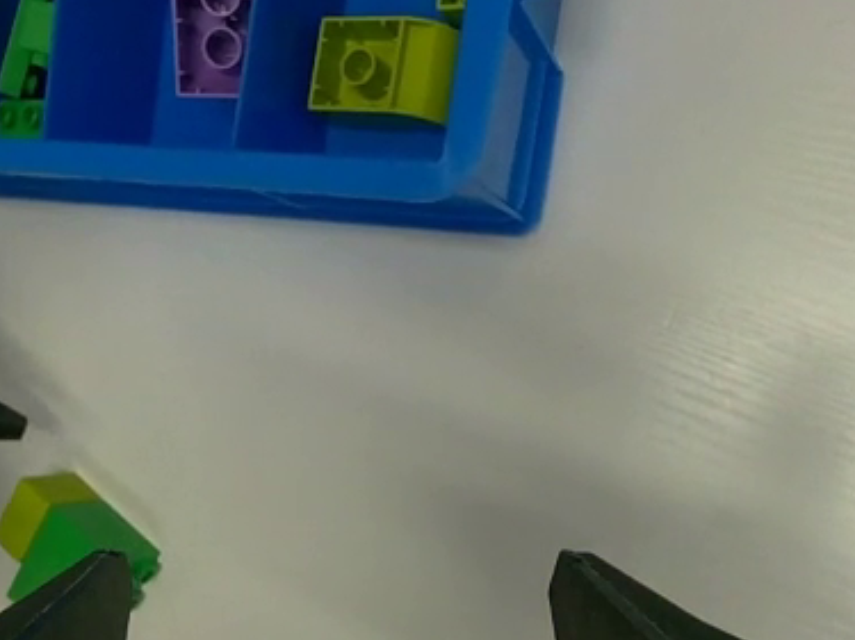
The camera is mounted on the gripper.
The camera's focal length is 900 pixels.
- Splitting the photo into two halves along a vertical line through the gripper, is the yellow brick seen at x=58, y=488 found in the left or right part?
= left
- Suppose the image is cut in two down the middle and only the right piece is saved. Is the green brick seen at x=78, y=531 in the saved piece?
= no
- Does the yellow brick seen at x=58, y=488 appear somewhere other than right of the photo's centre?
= yes
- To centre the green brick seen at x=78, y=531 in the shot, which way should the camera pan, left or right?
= left
